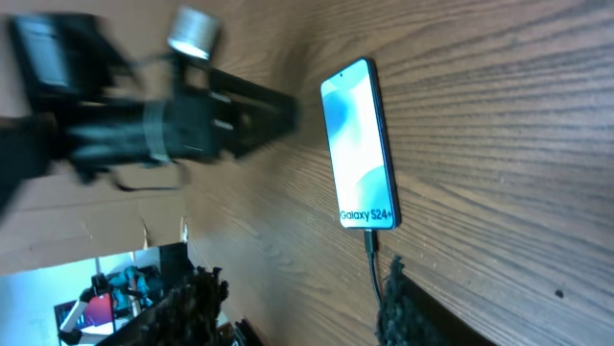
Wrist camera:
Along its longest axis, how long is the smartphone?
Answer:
15.5 centimeters
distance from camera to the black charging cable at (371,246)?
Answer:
29.9 centimeters
